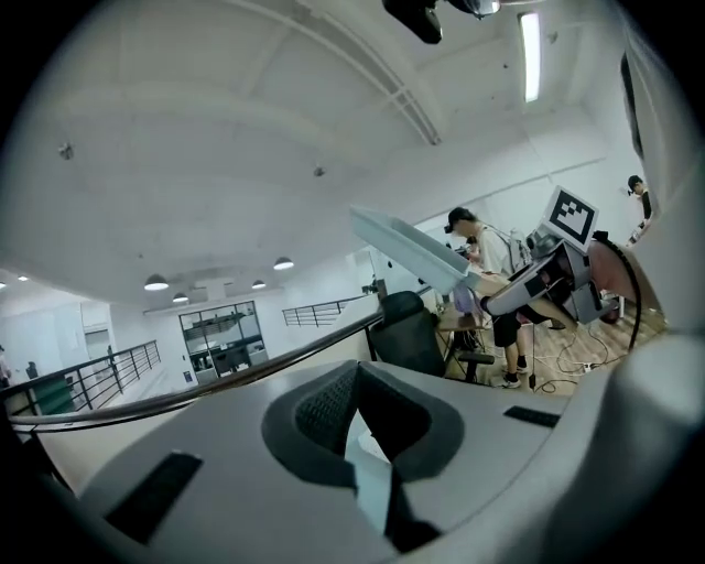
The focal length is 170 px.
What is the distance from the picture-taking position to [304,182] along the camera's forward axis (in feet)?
10.059

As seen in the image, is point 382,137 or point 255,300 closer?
point 382,137

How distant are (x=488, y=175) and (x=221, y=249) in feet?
21.114

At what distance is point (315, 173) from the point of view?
6.846 ft

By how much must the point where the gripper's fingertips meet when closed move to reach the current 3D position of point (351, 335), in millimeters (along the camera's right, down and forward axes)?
(-31, 271, 834)

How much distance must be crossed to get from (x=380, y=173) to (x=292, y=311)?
6111 millimetres

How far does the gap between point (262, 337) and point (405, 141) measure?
7.899m

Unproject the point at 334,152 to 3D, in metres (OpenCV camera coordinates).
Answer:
(-0.386, -2.287, 2.531)

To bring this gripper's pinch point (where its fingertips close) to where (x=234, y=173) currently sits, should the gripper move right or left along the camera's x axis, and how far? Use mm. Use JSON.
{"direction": "left", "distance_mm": 2052}

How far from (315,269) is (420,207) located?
12.801 ft

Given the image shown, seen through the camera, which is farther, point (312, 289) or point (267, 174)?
point (312, 289)

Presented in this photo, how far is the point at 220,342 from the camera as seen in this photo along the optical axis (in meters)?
5.086

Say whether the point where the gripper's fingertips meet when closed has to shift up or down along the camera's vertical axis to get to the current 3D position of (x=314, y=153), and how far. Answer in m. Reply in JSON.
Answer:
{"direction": "up", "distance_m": 2.249}

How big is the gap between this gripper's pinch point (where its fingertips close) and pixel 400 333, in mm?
980

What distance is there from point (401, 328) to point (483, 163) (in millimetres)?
3046

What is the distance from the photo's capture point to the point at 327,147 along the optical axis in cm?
236.7

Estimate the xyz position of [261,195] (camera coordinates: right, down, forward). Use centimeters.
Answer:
(-193.6, -174.3, 293.1)

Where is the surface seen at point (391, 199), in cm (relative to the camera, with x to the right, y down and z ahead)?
(73.0, -164.6, 316.7)

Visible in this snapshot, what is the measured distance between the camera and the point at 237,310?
5823mm

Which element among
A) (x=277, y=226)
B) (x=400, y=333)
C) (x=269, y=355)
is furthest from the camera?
(x=269, y=355)

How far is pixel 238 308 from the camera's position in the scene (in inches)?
230.66

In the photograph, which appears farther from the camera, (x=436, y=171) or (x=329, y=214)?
(x=329, y=214)

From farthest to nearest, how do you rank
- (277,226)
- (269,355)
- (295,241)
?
(269,355) → (295,241) → (277,226)

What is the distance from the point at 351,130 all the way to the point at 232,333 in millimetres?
7367

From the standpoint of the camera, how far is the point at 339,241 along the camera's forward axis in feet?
13.967

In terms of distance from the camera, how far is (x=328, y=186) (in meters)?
3.476

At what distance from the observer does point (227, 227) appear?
3.370m
